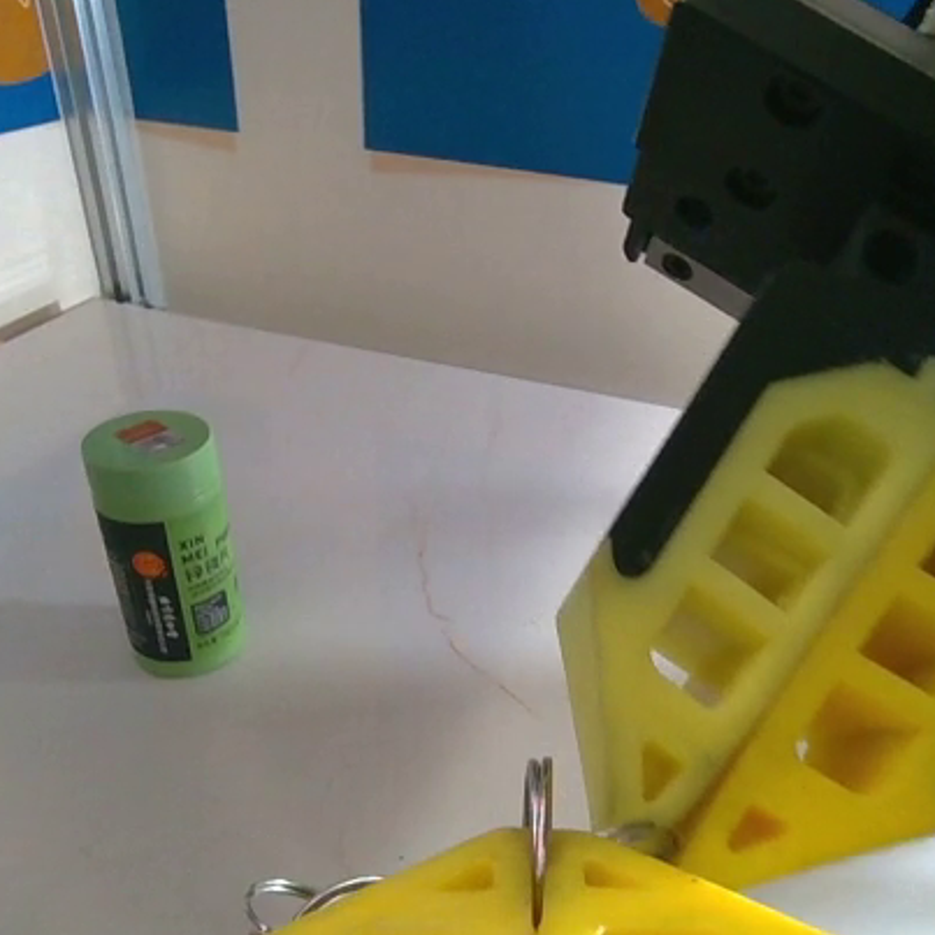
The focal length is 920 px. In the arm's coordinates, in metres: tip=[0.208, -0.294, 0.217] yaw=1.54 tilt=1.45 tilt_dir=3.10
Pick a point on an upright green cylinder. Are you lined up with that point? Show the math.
Upright green cylinder: at (161, 541)
Where the gripper would land, going straight down: below the picture
Offset right in the picture ≈ -0.142 m
Offset up in the picture ≈ 0.240 m
Picture right, in the arm's axes = (cos(yaw), sin(yaw)) = (cos(1.54), sin(1.54)) = (0.031, 1.000)
Picture up, in the arm's axes = (-sin(yaw), cos(yaw)) = (-1.000, 0.031)
Move = offset right × picture right + offset up × picture up = -0.142 × (0.031, 1.000) + 0.240 × (-1.000, 0.031) = (-0.244, -0.135) m
Target = tip + move = (0.208, -0.294) + (-0.244, -0.135) = (-0.036, -0.429) m
Distance to move = √((-0.244)² + (-0.135)²) = 0.279 m
Lined up (within 0.02 m)? 0.279 ≥ 0.02, so no
